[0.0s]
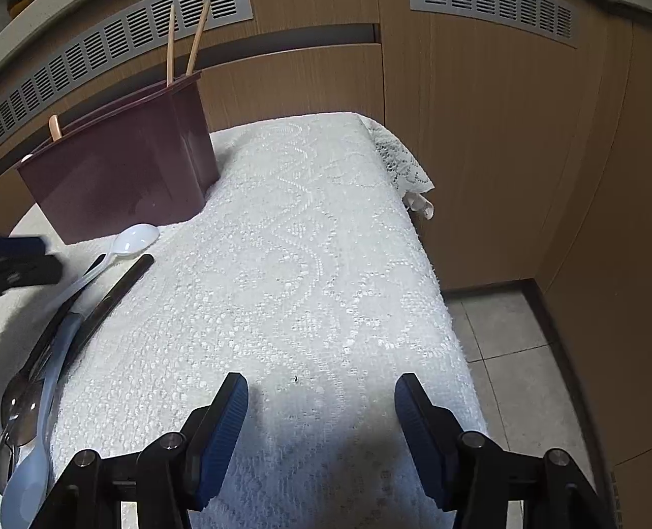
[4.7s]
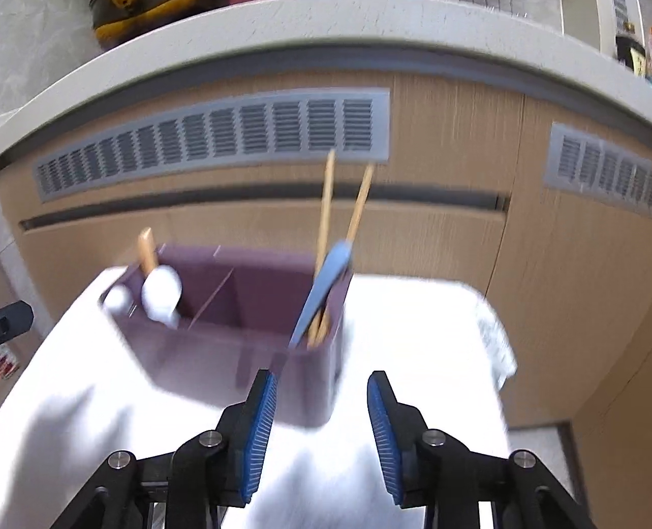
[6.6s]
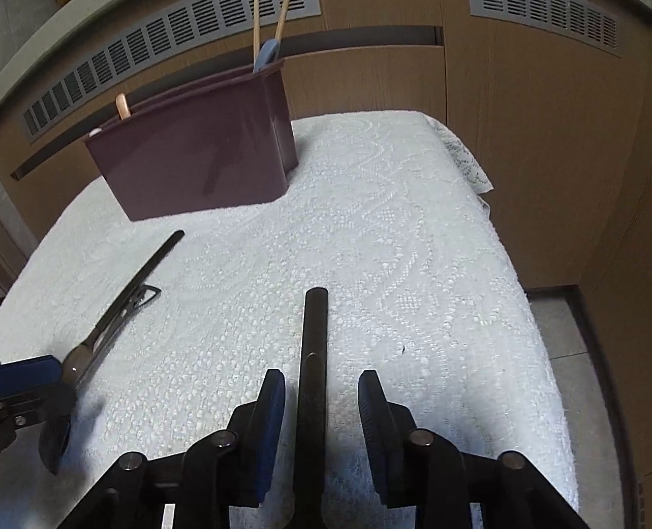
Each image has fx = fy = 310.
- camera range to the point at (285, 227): 21.9 centimetres
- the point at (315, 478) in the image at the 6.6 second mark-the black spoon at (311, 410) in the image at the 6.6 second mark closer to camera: the point at (315, 478) in the image at the 6.6 second mark
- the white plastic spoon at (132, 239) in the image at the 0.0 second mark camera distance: 21.3 centimetres
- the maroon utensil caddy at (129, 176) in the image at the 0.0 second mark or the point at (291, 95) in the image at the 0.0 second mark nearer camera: the maroon utensil caddy at (129, 176) in the image at the 0.0 second mark
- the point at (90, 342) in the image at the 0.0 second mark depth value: 15.2 centimetres
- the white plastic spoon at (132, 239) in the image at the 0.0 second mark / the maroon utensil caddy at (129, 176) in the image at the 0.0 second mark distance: 5.1 centimetres
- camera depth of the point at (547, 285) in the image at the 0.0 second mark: 61.6 centimetres
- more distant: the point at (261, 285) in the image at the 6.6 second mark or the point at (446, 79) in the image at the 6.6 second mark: the point at (446, 79) in the image at the 6.6 second mark
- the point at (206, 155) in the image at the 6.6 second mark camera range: 21.8 centimetres
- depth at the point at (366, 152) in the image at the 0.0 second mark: 27.7 centimetres
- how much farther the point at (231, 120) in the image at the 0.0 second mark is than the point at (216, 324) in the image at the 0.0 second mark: 22.7 centimetres
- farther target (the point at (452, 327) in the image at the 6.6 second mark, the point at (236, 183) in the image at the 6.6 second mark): the point at (236, 183) in the image at the 6.6 second mark
